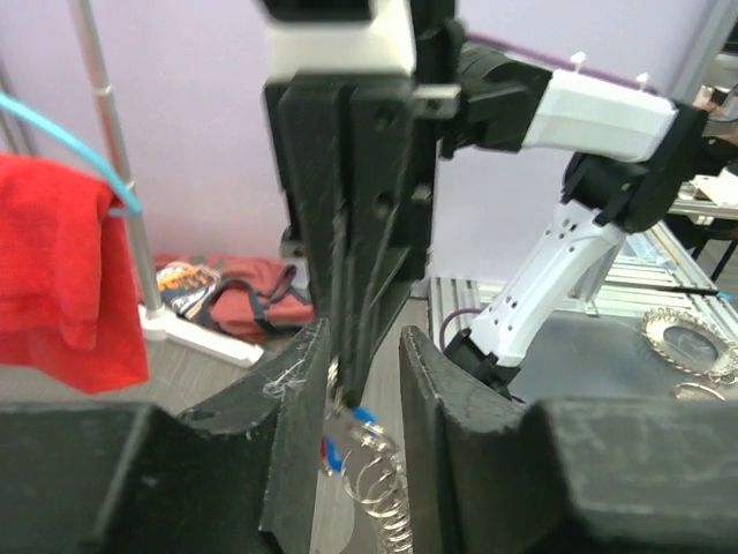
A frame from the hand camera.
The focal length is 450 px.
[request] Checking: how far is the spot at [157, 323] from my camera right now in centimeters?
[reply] 69.2cm
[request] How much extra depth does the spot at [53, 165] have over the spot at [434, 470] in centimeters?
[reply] 27.1cm
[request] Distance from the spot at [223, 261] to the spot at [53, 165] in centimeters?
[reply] 49.3cm
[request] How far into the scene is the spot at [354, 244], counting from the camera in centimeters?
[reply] 17.6cm
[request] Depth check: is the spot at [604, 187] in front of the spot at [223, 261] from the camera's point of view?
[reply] yes
